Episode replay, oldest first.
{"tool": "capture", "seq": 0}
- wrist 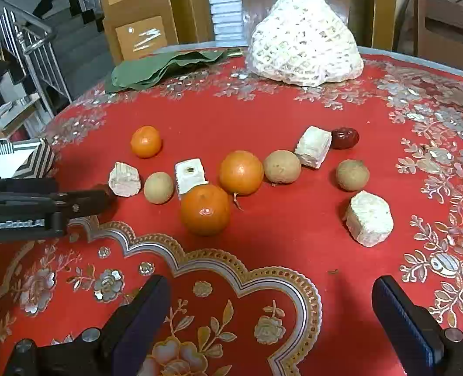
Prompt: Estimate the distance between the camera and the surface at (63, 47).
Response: about 2.103 meters

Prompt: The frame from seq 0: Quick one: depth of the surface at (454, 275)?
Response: about 0.124 meters

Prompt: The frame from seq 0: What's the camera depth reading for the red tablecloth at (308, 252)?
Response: about 0.162 meters

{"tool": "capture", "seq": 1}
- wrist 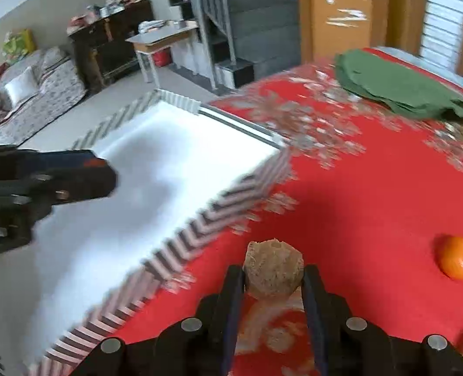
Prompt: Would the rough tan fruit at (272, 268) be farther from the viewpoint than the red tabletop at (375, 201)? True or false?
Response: false

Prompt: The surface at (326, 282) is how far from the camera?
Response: about 0.167 meters

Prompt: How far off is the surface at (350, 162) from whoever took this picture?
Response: about 0.240 meters

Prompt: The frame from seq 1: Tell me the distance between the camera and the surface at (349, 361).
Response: about 0.057 meters

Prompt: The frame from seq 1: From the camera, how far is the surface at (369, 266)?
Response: about 0.167 meters

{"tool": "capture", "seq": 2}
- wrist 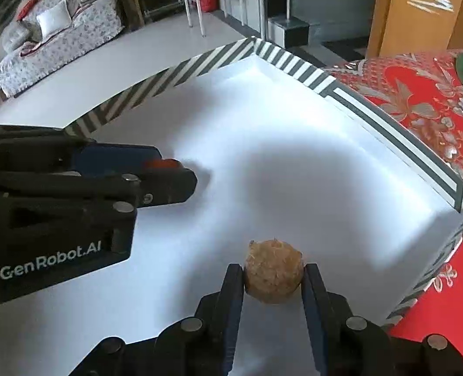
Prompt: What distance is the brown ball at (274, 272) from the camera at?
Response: about 0.109 meters

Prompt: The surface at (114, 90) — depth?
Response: about 1.730 meters

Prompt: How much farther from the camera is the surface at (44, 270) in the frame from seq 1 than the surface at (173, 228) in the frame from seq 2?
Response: 0.059 meters

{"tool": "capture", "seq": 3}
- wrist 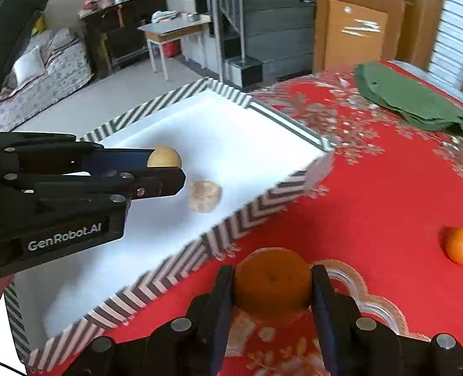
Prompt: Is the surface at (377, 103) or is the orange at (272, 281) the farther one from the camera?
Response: the surface at (377, 103)

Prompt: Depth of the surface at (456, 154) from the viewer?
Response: about 0.266 meters

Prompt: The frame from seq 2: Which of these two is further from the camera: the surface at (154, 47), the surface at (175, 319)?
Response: the surface at (154, 47)

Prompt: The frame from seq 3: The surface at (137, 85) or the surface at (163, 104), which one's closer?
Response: the surface at (163, 104)

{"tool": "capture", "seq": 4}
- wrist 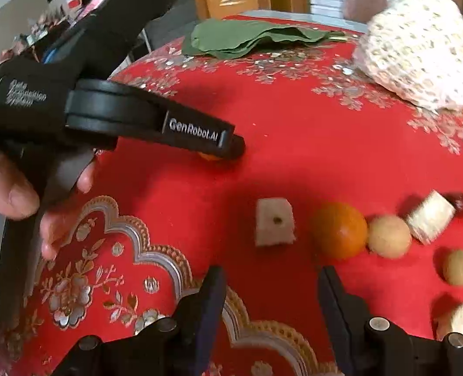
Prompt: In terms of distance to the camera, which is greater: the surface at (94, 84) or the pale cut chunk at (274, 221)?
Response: the pale cut chunk at (274, 221)

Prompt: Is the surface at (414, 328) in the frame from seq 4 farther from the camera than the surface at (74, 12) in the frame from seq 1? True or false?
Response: false

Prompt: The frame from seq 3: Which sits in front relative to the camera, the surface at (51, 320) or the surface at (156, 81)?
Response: the surface at (51, 320)

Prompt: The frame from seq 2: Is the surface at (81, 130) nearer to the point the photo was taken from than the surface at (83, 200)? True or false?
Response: false

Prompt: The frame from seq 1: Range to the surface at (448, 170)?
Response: about 0.209 meters

